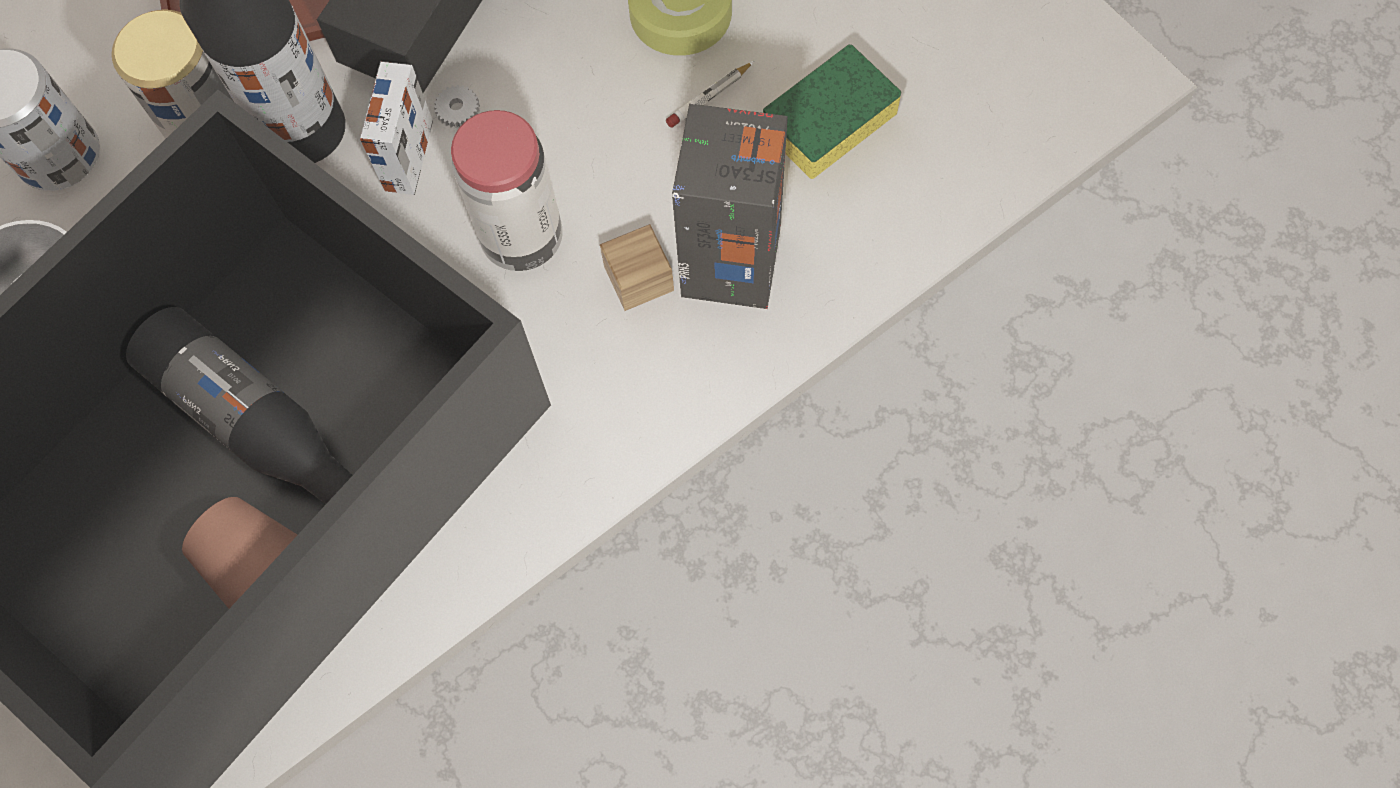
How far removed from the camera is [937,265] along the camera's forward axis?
1.162 metres

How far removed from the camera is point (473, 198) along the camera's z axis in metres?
1.057

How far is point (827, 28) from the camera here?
1.247 metres

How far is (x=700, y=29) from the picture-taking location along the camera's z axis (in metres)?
1.210

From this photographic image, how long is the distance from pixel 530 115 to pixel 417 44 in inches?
4.38

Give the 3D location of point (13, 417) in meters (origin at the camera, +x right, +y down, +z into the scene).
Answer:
(-0.516, 0.018, 1.057)

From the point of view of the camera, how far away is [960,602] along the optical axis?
1.750 m

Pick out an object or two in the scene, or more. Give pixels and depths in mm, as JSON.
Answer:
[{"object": "can", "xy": [42, 126], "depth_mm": 1131}, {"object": "jar", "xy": [507, 189], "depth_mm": 1043}]

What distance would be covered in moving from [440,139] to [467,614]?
0.418 m

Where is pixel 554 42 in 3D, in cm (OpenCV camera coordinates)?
(-12.9, -31.2, 124.8)

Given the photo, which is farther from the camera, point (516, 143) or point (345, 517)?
point (516, 143)

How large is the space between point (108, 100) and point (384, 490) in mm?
529

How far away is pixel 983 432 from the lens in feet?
5.995

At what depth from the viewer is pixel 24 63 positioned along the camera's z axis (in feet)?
3.686

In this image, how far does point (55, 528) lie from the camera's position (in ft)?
3.602

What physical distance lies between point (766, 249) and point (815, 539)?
0.794 m

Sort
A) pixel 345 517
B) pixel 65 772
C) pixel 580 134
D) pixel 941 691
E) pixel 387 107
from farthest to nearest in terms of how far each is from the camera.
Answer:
pixel 941 691, pixel 580 134, pixel 387 107, pixel 65 772, pixel 345 517

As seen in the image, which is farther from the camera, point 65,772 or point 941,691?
point 941,691
